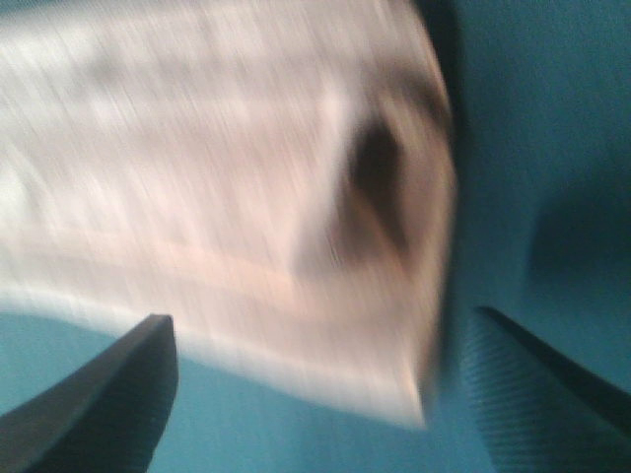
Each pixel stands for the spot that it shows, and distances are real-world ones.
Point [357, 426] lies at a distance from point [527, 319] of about 8.1 cm.
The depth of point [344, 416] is 19.6 cm.
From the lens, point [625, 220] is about 13.4 cm away.
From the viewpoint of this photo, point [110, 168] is 21.3 cm away.
